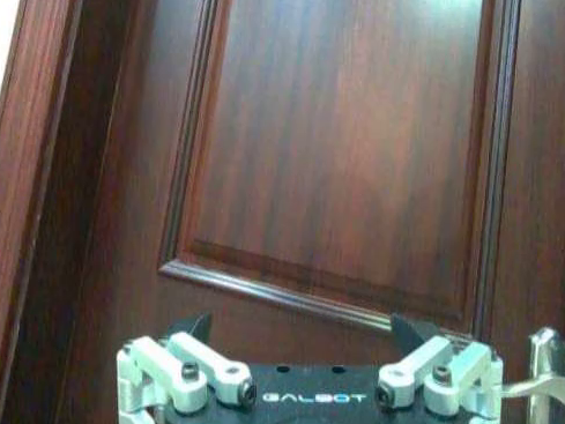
The 3D distance between the door handle at [551, 388] and pixel [41, 358] comes to 0.610 m.
Along the camera's viewing axis, the door handle at [551, 388] is 0.403 m out.
In this image, the depth of pixel [340, 58] is roughly 0.524 m.
